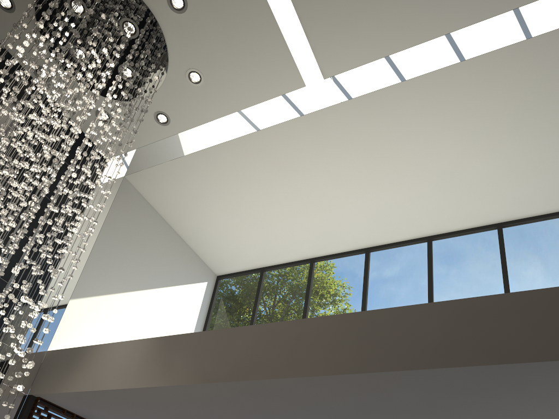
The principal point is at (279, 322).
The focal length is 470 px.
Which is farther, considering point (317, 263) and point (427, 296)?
point (317, 263)

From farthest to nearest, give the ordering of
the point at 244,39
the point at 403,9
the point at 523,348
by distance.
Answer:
1. the point at 244,39
2. the point at 403,9
3. the point at 523,348

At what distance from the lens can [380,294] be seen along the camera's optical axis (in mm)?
6311

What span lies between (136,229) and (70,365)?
7.91 ft

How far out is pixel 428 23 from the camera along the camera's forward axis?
4.14 meters

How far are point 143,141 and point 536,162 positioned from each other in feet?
14.9

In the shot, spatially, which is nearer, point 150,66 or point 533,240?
point 150,66

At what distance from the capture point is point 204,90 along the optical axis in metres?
5.02

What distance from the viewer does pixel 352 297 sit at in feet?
21.3

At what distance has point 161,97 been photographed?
5175 mm

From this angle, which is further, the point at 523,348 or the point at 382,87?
the point at 382,87

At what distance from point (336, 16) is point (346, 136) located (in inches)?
49.7

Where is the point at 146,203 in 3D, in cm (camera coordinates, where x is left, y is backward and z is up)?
(187, -662, 167)

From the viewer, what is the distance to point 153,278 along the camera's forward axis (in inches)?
259

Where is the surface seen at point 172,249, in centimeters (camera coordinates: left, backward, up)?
(159, -702, 110)

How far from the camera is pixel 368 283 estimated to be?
6492 millimetres

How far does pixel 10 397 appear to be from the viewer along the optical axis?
15.0ft

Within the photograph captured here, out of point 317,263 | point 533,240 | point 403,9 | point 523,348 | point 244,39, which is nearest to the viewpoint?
point 523,348

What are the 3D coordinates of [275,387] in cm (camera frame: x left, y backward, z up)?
(3, -360, -50)

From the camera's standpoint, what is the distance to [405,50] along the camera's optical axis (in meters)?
4.36

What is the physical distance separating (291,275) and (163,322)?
2.06m

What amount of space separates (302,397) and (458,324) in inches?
51.9

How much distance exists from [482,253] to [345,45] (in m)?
3.02
